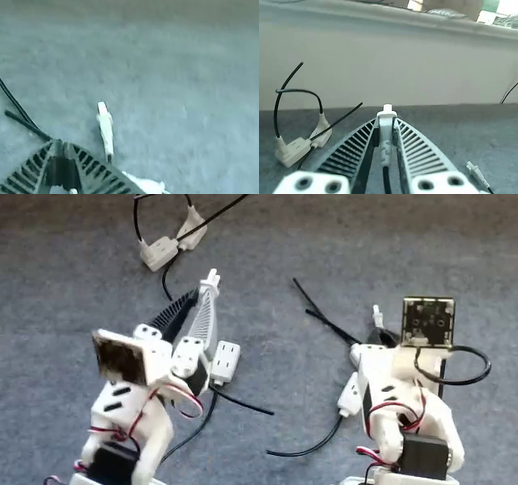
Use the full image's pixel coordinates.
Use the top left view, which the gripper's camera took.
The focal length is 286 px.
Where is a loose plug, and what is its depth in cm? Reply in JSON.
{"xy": [104, 123], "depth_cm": 27.1}
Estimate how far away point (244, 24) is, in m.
0.413
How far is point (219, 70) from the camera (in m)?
0.352
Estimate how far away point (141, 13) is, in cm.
39.9
